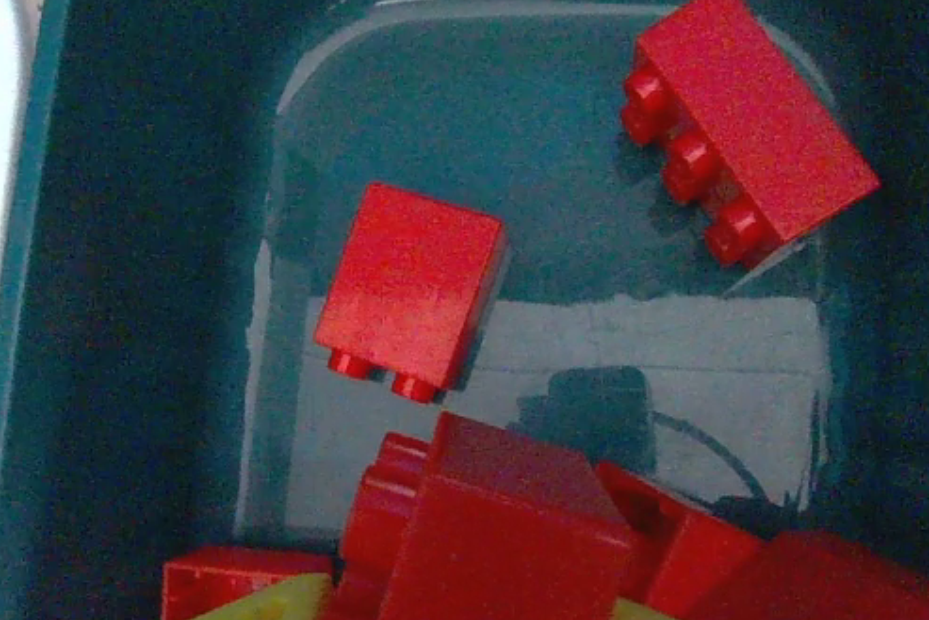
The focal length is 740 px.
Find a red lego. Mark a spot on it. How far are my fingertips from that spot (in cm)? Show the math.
Where the fingertips would meet: at (432, 617), depth ≈ 9.3 cm
Red lego: at (415, 277), depth ≈ 15.8 cm
Ahead = object depth - fingertip depth = 15.8 - 9.3 = 6.5 cm
Right of the fingertips ≈ -0.3 cm
Down from the fingertips ≈ -4.8 cm
Distance = √(ahead² + right² + down²) = √(6.5² + (-0.3)² + (-4.8)²) = 8.1 cm
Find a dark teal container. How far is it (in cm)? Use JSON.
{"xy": [260, 48], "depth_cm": 17.4}
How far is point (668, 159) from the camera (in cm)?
14.8
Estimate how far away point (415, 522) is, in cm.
6.2
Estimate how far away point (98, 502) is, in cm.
14.3
